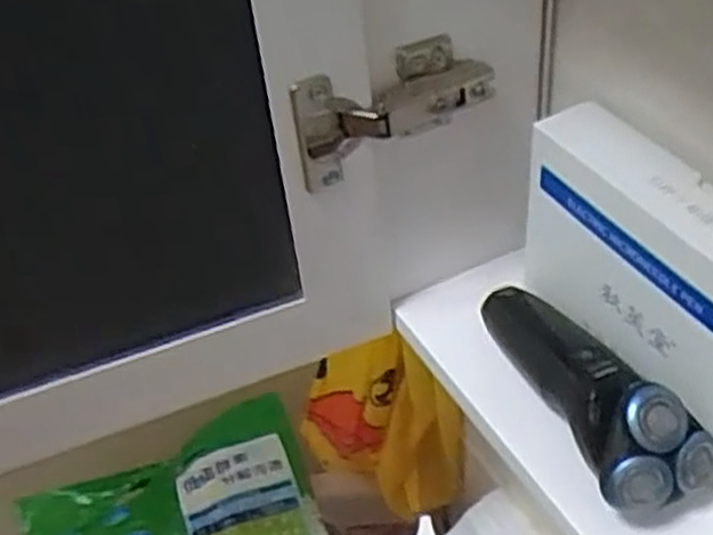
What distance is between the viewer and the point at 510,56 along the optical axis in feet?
1.653

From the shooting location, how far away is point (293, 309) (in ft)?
1.618

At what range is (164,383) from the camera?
0.492 meters

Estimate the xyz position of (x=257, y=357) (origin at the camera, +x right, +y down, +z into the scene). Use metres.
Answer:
(-0.055, 0.051, 0.504)

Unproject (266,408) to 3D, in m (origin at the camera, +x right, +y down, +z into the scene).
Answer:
(-0.083, 0.131, 0.827)

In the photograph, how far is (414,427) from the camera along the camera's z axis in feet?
2.662

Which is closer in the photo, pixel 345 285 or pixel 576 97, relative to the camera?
pixel 576 97

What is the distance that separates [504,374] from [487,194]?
0.114 m

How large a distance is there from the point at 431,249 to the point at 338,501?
414 mm

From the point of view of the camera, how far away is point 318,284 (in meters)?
0.511

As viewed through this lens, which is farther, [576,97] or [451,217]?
[451,217]

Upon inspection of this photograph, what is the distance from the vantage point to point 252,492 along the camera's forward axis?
0.780m

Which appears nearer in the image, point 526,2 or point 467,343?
point 526,2

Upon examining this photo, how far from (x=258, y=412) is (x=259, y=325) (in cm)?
35.4

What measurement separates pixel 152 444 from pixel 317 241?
42.4cm

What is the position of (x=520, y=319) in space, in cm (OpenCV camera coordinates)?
(8.9, 2.9, 48.3)

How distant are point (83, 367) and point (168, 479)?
0.389 meters

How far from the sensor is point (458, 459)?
0.826m

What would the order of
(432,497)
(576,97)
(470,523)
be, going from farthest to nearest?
(432,497)
(470,523)
(576,97)

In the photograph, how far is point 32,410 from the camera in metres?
0.466

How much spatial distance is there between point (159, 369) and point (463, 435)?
0.398 meters

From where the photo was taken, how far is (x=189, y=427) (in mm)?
832

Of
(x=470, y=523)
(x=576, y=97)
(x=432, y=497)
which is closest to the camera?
(x=576, y=97)
